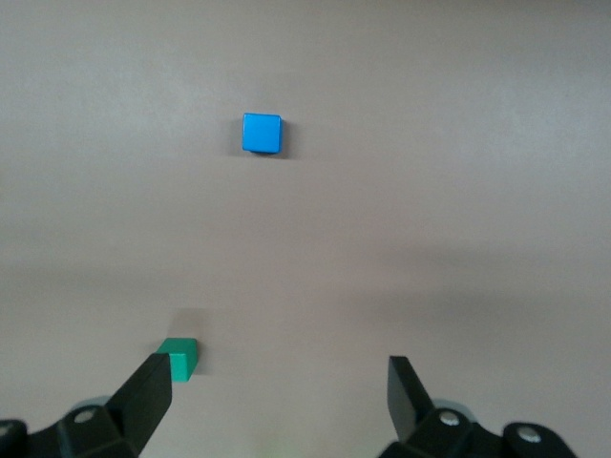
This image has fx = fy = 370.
Point (196, 81) is at a depth of 52.9cm.
Straight-line distance, point (507, 250) to point (299, 104): 39.2cm.
Looking through the camera, point (31, 111) is about 53.8cm away.
Measured in 3D, the distance from point (31, 111) to point (427, 385) is 75.5cm.
